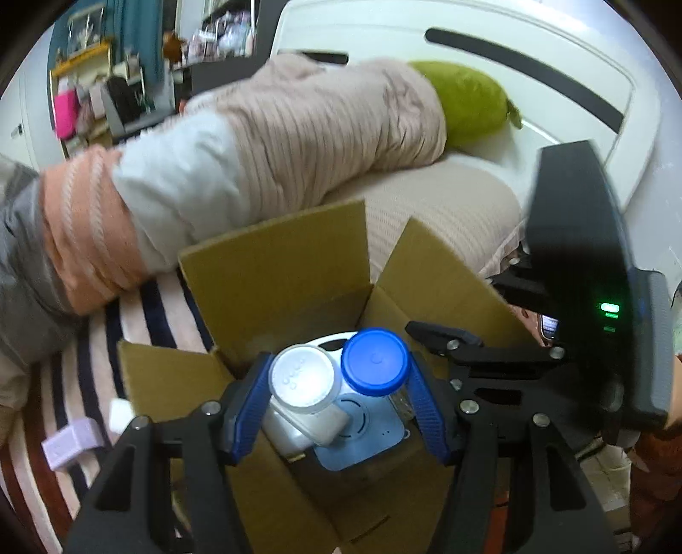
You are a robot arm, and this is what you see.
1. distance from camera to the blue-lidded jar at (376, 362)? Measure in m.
It's 0.106 metres away.
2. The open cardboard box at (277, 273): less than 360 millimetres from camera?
Yes.
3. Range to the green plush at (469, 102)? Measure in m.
It's 0.367 metres away.
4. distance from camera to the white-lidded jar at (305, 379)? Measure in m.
Maybe 0.099 metres.
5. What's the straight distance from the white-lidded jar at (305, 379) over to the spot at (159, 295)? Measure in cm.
It comes to 32.0 centimetres.
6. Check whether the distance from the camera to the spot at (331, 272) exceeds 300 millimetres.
No.
